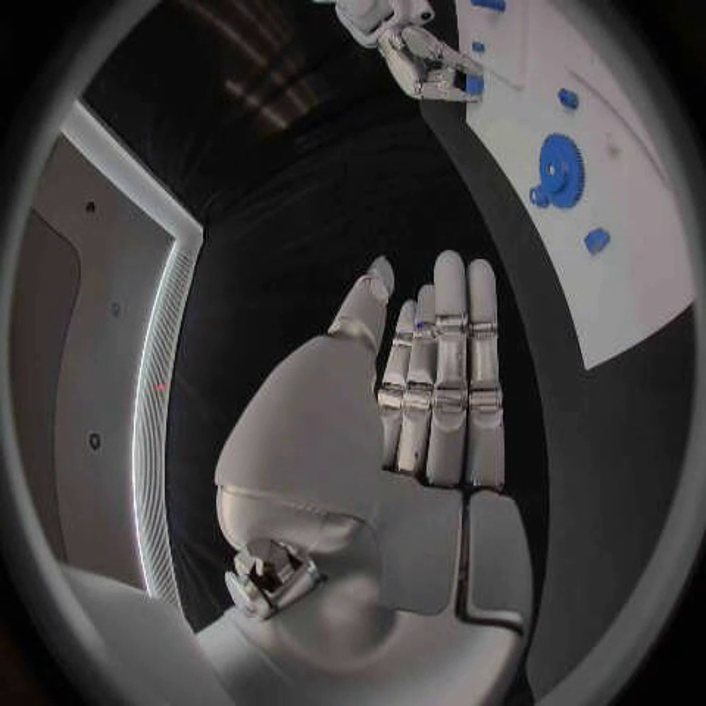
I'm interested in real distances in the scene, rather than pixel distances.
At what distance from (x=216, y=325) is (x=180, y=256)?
0.944 metres

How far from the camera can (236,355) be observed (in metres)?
0.866

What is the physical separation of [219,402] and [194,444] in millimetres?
278

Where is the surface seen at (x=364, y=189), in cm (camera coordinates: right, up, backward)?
(3.6, 63.8, -86.4)

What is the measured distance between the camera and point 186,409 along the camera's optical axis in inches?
35.88

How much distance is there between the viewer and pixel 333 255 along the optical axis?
0.816 m

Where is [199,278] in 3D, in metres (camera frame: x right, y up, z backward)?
(-1.209, 0.463, -1.248)

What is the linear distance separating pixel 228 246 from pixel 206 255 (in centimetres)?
34.1

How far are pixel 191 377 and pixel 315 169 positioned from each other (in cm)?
125.5

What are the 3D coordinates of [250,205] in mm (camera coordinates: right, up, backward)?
(-787, 886, -1241)

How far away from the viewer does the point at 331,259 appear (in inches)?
31.97

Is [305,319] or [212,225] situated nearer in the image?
[305,319]

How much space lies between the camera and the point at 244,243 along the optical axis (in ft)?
3.646

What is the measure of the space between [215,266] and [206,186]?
767 millimetres

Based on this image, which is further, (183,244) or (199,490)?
(183,244)

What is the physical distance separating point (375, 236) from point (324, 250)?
0.232 meters

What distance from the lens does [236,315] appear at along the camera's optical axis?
0.940 m

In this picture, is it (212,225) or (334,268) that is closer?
(334,268)

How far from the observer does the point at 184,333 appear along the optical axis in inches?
44.19

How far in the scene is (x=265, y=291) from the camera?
2.967 ft

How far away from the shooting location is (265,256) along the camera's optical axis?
0.984 metres
